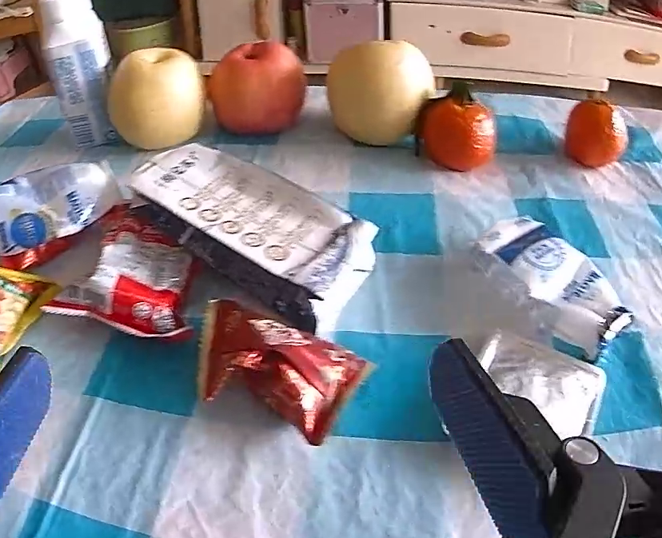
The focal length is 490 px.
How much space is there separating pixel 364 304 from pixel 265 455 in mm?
94

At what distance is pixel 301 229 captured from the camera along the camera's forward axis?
248 mm

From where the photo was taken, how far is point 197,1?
1.229m

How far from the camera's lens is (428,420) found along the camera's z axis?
20.4 centimetres

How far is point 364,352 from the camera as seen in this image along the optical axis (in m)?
0.230

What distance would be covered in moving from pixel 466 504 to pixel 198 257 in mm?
185

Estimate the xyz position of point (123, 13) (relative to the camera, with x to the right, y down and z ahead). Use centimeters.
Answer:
(-64.7, -82.3, 131.8)

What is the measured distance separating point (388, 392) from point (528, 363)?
6.5 centimetres

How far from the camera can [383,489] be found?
182 millimetres

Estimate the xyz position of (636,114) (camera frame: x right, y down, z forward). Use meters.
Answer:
(0.309, -0.137, 0.399)

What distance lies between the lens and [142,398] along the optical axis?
8.20 inches

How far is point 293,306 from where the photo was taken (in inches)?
9.24

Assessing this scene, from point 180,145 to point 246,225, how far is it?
16.1 centimetres

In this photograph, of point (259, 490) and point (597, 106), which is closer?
point (259, 490)

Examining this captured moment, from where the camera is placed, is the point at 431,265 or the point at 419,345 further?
the point at 431,265

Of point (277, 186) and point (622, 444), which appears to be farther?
point (277, 186)

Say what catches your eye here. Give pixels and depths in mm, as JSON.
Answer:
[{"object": "red foil wrapper", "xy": [279, 372], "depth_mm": 191}, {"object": "small milk carton", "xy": [551, 284], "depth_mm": 230}, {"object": "silver pouch", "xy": [543, 380], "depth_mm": 203}]

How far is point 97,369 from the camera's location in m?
0.218
